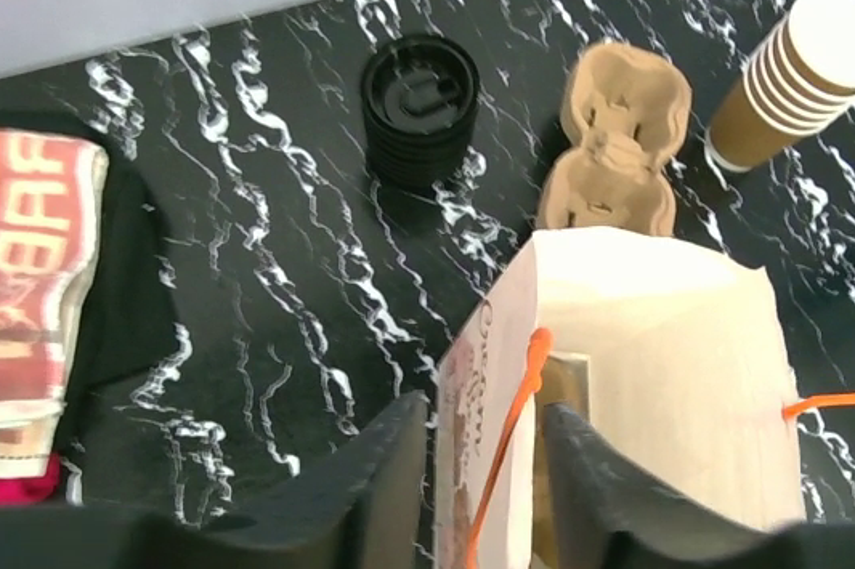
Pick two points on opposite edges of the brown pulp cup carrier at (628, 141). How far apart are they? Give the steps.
Actual span ≈ 9.5 cm
Endpoints: (567, 133), (678, 149)
Apparent span = √((678 - 567)² + (149 - 133)²) = 112 px
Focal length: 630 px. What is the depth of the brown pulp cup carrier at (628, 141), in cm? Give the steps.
Distance = focal length · actual span / apparent span = 630 · 9.5 / 112 = 53.4 cm
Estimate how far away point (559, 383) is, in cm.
44.5
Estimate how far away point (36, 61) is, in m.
0.502
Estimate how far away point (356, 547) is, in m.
0.089
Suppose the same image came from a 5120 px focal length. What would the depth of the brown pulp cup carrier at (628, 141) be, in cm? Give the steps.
Distance = focal length · actual span / apparent span = 5120 · 9.5 / 112 = 434.3 cm
